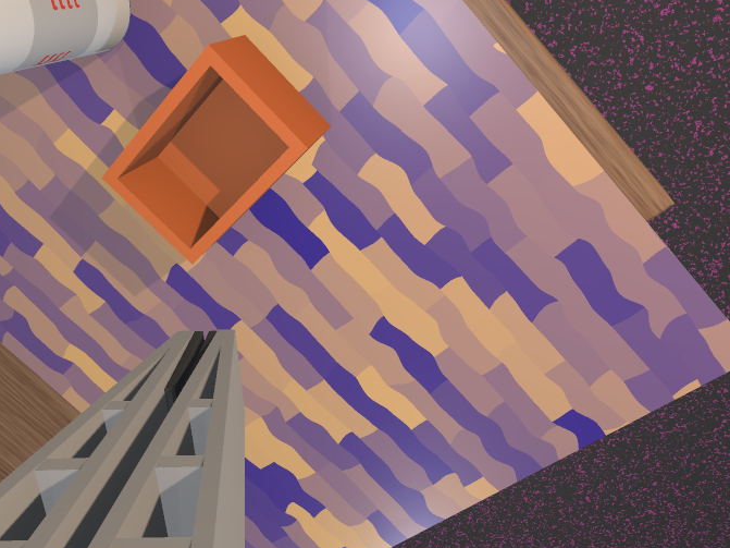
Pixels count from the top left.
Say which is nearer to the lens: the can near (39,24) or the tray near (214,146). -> the can
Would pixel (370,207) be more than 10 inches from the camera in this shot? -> yes
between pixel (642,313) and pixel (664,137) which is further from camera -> pixel (664,137)
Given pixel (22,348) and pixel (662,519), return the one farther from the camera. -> pixel (662,519)
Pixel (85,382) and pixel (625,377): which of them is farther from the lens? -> pixel (85,382)
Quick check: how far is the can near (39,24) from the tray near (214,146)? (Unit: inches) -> 4.6 inches
